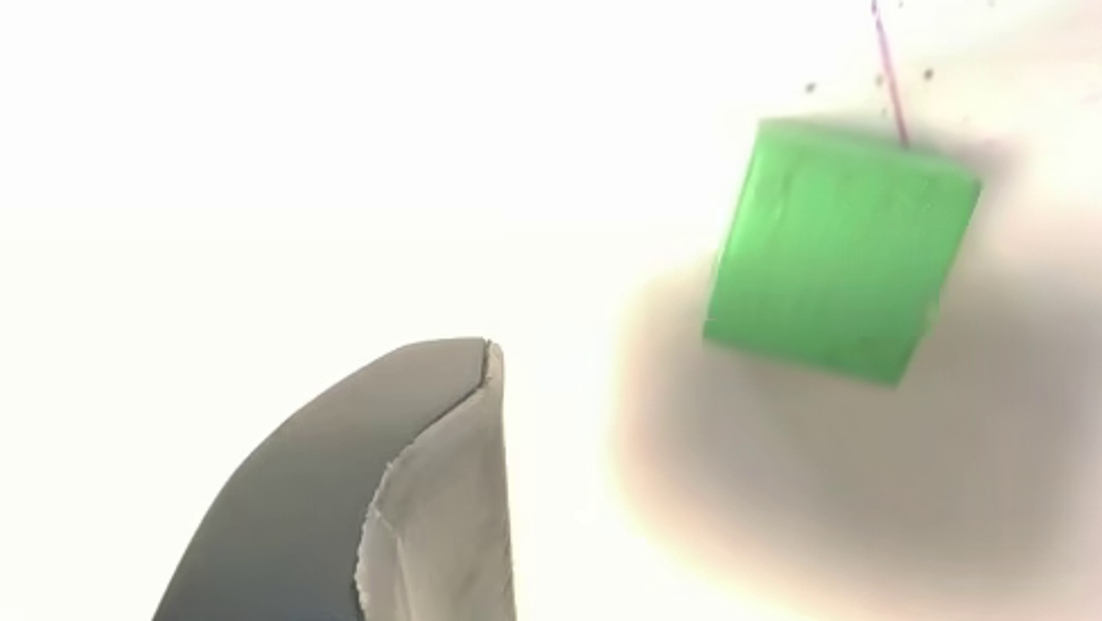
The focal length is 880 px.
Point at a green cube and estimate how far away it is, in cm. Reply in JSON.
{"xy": [841, 254], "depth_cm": 16.2}
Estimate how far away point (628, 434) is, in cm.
22.4
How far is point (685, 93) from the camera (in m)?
0.19
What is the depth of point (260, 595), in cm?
7.8
